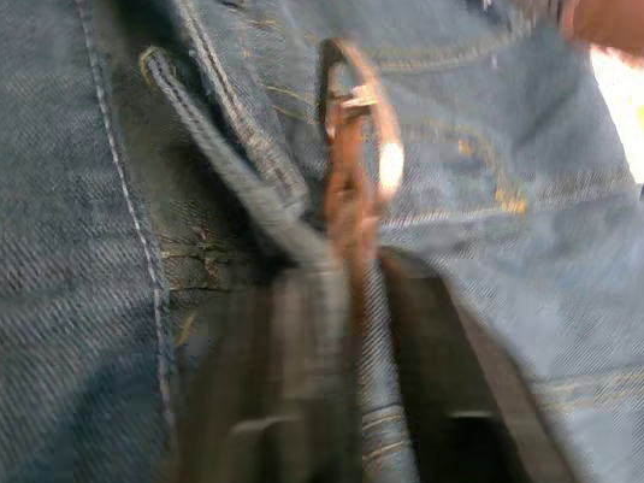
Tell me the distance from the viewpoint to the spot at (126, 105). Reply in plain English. Along the camera's viewing axis, the spot at (126, 105) is 103 millimeters out.
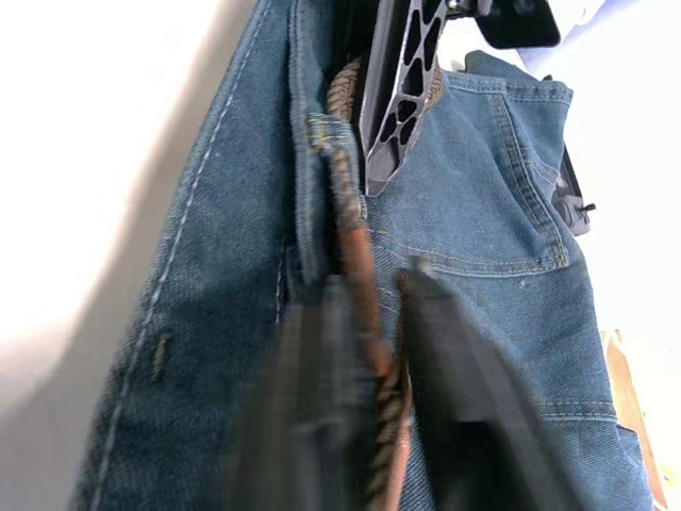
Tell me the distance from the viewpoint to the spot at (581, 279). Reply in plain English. Along the camera's viewing axis, the spot at (581, 279) is 244 millimeters out.
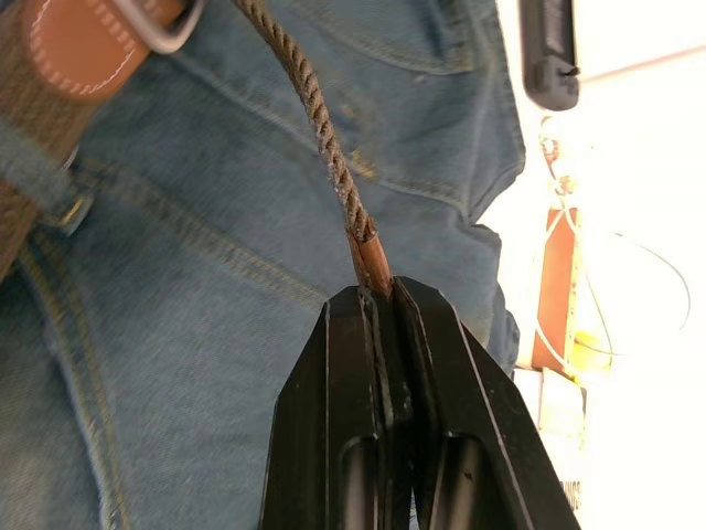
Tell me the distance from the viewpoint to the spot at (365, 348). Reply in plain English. Along the camera's viewing axis, the spot at (365, 348) is 67 millimeters out.
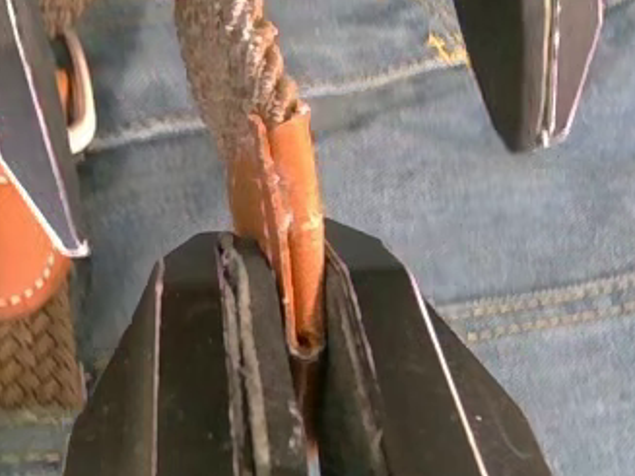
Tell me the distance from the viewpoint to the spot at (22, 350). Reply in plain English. Along the camera's viewing axis, the spot at (22, 350) is 140 millimeters out.
